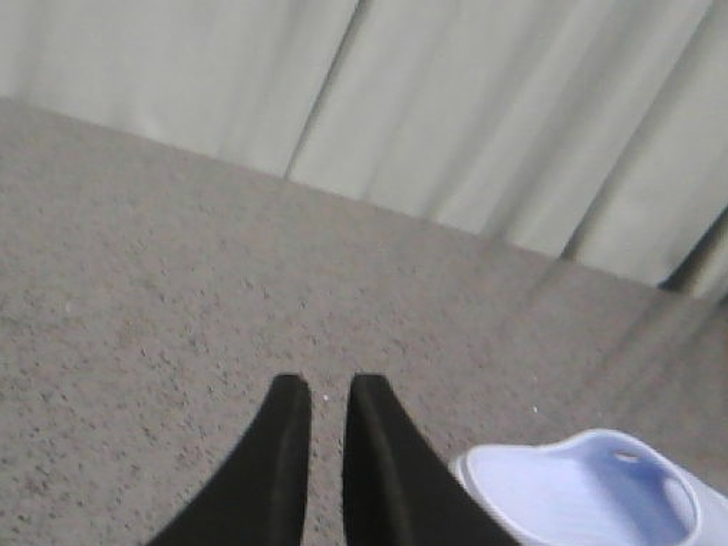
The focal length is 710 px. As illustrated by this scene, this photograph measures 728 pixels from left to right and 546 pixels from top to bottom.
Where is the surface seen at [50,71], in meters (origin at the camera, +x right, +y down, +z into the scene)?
(-0.265, -0.170, 0.582)

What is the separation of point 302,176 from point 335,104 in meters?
0.083

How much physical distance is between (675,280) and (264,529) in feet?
3.532

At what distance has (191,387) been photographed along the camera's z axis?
397 mm

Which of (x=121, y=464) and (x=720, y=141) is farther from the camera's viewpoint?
(x=720, y=141)

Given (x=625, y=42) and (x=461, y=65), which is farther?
(x=625, y=42)

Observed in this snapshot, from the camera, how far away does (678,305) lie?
0.946m

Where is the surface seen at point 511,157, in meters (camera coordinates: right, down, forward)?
(0.161, -0.126, 0.771)

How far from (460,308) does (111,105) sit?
36.0 cm

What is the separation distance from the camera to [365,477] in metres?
0.093

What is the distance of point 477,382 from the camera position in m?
0.546

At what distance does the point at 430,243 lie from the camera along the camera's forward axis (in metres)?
0.734

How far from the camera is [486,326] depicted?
2.073 feet

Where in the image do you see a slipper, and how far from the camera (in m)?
(621, 512), 0.478 m

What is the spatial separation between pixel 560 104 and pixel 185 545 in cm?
77.4

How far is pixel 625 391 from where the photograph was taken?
25.81 inches

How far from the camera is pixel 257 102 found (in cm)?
65.5

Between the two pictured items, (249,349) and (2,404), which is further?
(249,349)
